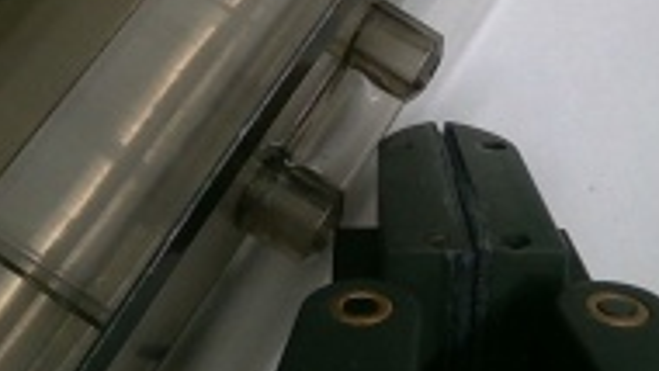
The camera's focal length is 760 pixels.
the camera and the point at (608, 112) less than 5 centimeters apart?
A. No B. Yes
A. No
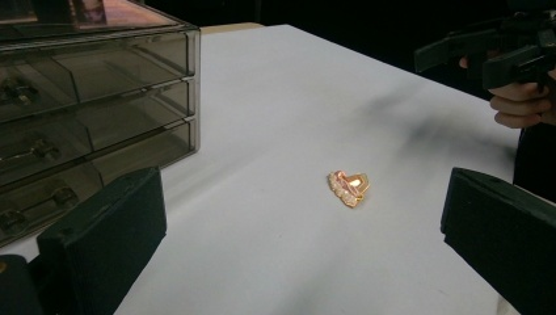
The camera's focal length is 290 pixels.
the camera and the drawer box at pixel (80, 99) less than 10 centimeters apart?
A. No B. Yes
A. No
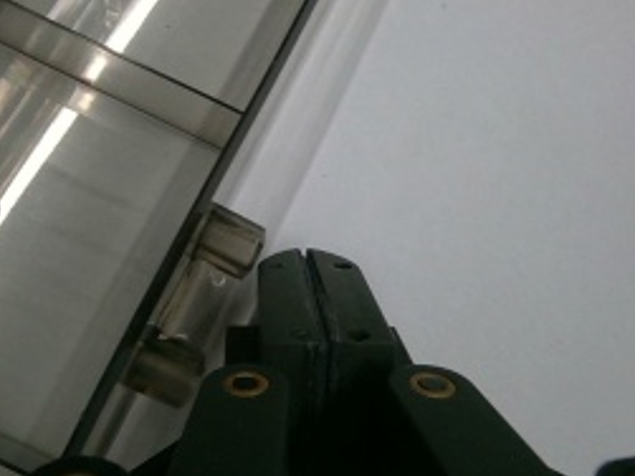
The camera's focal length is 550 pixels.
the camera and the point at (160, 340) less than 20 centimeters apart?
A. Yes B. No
A. Yes
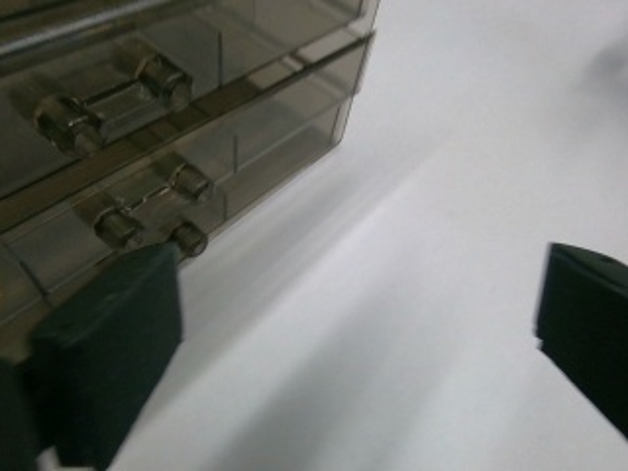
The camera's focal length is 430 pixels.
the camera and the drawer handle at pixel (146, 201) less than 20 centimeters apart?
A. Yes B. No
A. Yes
